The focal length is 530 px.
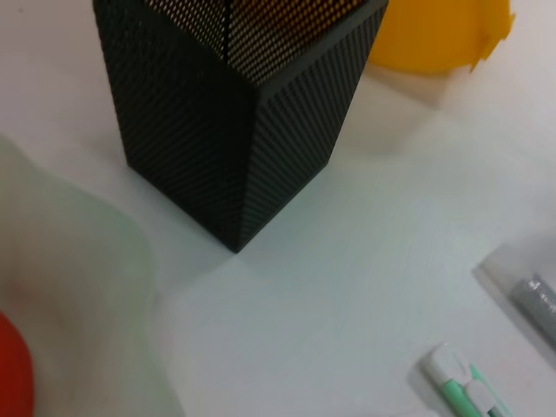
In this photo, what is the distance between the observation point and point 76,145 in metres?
0.257

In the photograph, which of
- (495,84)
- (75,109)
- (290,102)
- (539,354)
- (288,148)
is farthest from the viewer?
(495,84)

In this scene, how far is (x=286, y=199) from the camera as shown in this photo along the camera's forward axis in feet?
0.808

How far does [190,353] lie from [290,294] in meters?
0.049

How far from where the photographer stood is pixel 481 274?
0.249m

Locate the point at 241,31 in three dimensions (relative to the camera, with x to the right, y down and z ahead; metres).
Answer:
(-0.014, -0.082, 0.243)

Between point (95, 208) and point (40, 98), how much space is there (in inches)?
4.20

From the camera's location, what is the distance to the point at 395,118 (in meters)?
0.290

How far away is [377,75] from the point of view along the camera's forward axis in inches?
12.00

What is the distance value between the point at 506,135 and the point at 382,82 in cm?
7.4

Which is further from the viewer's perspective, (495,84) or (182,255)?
(495,84)

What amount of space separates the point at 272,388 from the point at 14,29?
0.231 metres

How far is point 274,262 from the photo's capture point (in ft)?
0.784

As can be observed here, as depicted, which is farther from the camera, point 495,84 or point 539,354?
point 495,84

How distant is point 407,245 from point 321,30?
106 mm

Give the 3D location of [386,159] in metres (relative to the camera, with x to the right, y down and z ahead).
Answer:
(0.059, -0.027, 0.276)

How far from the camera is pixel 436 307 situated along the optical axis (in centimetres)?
23.8

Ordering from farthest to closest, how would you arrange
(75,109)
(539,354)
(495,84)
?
(495,84) → (75,109) → (539,354)

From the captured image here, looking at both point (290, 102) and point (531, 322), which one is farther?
point (531, 322)

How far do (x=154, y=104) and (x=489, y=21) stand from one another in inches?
6.34

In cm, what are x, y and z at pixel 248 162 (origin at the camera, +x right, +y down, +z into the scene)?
(-0.8, -1.6, 17.6)

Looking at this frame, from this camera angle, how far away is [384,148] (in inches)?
10.98

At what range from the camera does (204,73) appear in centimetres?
15.6
